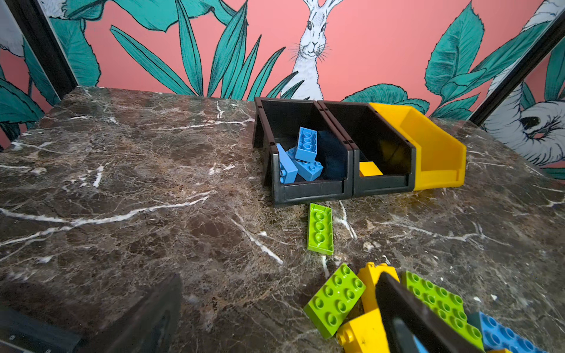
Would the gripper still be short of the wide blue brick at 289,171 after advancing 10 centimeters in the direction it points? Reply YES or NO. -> YES
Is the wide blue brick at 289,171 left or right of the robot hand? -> right
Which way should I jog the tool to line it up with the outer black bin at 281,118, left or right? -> right
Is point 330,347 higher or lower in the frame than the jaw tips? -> lower
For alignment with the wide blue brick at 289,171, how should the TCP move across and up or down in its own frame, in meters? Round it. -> right 0.02; down 0.05
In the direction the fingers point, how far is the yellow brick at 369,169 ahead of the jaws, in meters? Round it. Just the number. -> 0.23
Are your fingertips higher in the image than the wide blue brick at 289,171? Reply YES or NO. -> NO
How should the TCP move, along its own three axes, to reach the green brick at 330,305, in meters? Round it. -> right 0.05; down 0.11; forward 0.06
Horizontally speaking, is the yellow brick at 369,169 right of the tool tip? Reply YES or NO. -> YES
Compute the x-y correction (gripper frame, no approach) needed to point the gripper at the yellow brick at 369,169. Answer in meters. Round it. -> right 0.16; down 0.06
